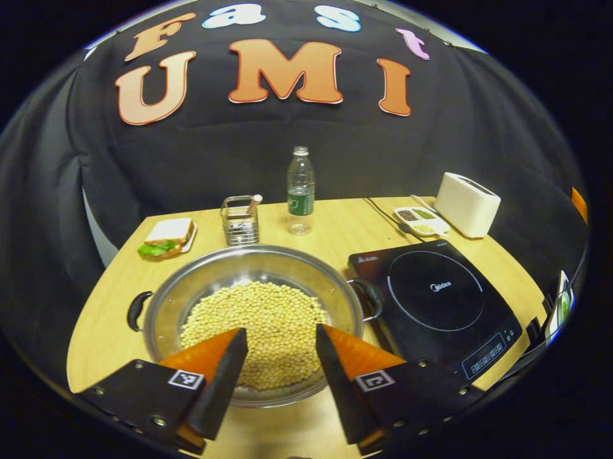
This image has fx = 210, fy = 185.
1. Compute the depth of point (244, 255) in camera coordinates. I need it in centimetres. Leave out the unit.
32.1
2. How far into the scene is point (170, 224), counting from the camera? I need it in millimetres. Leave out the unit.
424
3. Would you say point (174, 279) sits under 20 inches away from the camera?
Yes
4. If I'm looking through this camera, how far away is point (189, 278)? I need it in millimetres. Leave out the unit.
273
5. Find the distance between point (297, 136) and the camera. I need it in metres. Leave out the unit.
0.588
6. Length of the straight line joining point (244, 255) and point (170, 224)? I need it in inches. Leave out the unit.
10.3
